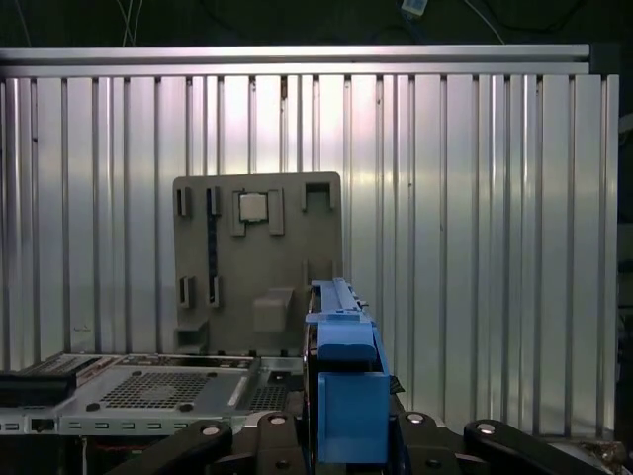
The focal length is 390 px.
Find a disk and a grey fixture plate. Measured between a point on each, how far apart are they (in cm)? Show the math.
Disk: at (347, 397), depth ≈ 11.4 cm
Grey fixture plate: at (258, 257), depth ≈ 48.5 cm
Difference in the image plane ≈ 8.2 cm
Depth difference = 48.5 - 11.4 = 37.1 cm
Straight-line distance = sqrt(difference in the image plane^2 + depth difference^2) = sqrt(8.2^2 + 37.1^2) = 38.0 cm
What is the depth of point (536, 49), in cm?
48.1
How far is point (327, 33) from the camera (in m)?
1.296
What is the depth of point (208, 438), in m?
0.101
